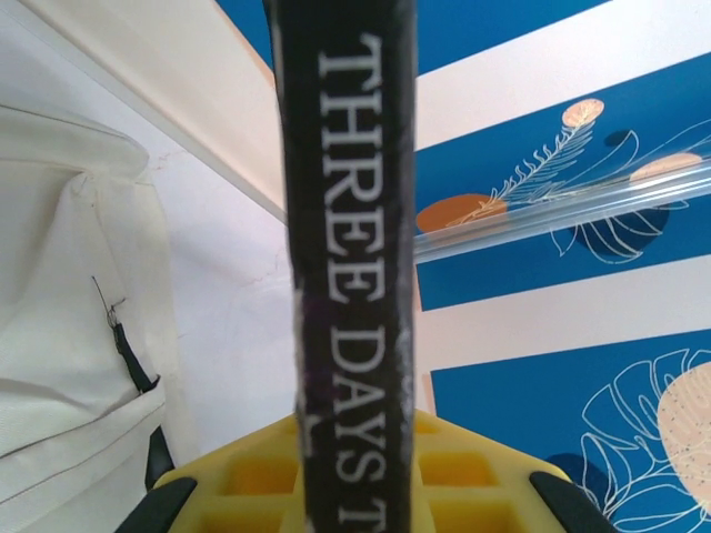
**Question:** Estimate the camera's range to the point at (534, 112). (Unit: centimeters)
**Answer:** About 55.3 cm

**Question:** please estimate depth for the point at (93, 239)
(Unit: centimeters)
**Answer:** About 29.5 cm

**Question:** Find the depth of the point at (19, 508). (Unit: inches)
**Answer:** About 8.3 in

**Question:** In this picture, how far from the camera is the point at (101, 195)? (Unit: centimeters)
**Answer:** About 31.1 cm

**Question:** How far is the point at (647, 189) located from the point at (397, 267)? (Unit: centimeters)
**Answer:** About 82.9 cm

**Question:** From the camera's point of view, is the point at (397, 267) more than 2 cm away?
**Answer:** Yes

